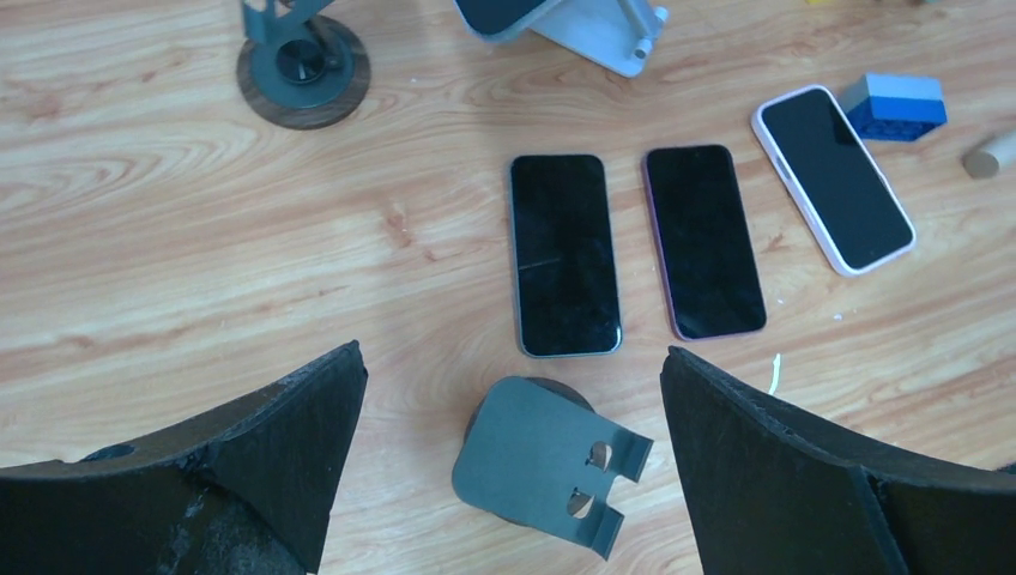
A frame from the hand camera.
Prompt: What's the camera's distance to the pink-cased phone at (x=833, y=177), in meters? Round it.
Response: 0.40 meters

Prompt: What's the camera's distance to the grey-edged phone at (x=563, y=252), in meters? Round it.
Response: 0.37 meters

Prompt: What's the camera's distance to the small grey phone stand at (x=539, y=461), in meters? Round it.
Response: 0.27 meters

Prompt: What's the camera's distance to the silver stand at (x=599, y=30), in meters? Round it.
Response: 0.41 meters

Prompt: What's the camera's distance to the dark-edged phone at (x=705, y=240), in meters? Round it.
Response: 0.38 meters

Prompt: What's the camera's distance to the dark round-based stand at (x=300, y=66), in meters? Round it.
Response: 0.37 meters

